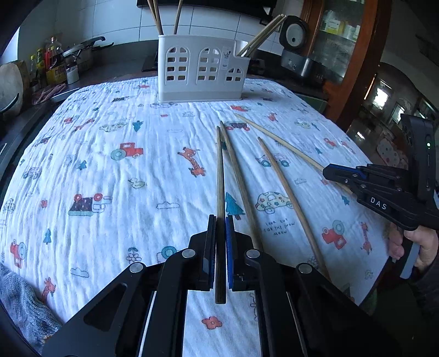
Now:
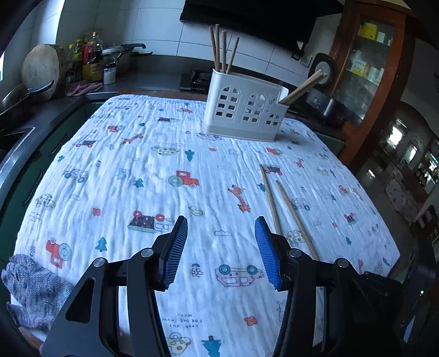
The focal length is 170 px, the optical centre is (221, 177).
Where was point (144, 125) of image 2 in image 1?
[97, 109]
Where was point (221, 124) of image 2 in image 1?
[174, 89]
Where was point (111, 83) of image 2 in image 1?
[75, 81]
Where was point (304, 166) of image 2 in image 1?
[279, 119]
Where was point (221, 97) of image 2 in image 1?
[168, 59]
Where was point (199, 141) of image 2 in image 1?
[151, 110]
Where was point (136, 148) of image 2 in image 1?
[85, 132]
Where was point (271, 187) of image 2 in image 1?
[234, 143]
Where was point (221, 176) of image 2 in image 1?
[170, 140]
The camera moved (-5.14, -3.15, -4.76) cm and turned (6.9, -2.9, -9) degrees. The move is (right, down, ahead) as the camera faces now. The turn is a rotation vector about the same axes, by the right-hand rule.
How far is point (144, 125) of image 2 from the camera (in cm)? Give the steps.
Match in image 1: (97, 109)
Lens distortion: too large to triangulate
Estimated depth: about 34.7 cm
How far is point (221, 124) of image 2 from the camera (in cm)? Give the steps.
Match in image 1: (174, 89)
Lens distortion: too large to triangulate
Estimated depth: about 36.8 cm
